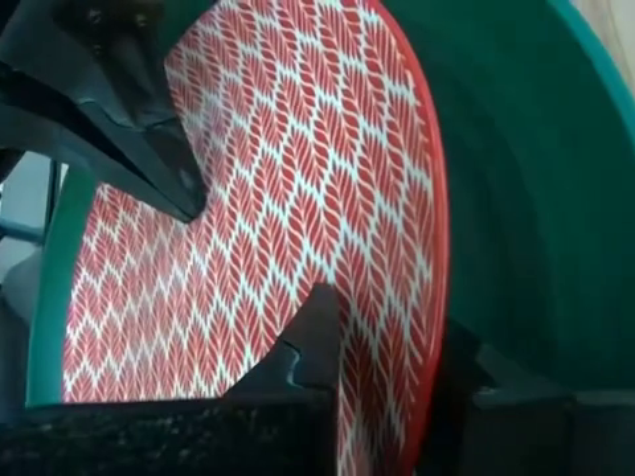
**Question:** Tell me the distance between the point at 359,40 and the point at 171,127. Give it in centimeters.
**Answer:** 8 centimeters

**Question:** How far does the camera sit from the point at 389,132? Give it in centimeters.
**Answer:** 9 centimeters

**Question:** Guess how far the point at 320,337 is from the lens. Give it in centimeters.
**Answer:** 8 centimeters

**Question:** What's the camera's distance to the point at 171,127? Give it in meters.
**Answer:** 0.16 meters

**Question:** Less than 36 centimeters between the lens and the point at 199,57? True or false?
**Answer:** true

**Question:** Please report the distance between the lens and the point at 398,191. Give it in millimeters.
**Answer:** 89 millimeters

